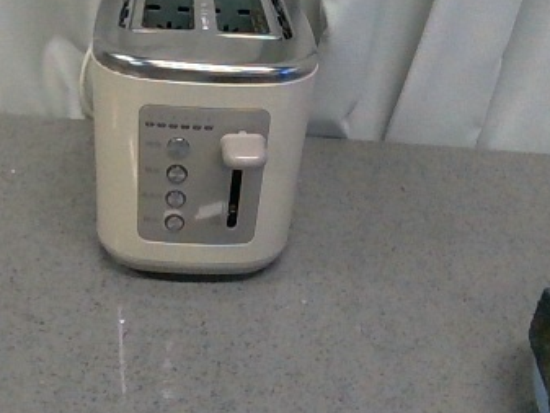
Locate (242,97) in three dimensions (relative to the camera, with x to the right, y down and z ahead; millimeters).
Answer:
(-21, -68, 402)

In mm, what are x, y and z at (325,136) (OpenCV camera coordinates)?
(53, -77, 720)

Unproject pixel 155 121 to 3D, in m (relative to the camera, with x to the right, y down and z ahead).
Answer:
(-0.075, -0.054, 0.404)

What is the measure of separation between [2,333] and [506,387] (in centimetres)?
33.9

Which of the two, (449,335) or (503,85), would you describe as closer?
(449,335)

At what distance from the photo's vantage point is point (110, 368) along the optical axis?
41.6 centimetres

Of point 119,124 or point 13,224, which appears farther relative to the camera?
point 13,224

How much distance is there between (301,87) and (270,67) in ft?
0.089

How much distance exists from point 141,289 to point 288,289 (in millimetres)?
111

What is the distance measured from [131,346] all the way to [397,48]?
41.0cm

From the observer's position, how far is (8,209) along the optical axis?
541mm

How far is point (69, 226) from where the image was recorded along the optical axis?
1.744 ft

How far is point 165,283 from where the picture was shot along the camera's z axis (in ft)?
1.610

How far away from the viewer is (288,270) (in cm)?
52.4

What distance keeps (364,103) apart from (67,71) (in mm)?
314

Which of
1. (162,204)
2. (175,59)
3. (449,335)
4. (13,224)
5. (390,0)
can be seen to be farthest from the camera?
(390,0)

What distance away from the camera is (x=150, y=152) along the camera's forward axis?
1.364ft

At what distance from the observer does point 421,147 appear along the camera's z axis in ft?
2.412

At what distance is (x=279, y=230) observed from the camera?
0.482 metres

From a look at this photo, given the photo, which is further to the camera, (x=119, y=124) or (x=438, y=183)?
(x=438, y=183)

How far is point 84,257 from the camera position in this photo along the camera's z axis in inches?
19.78

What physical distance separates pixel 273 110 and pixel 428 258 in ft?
0.735

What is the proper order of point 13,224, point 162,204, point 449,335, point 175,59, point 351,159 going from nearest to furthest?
1. point 175,59
2. point 162,204
3. point 449,335
4. point 13,224
5. point 351,159
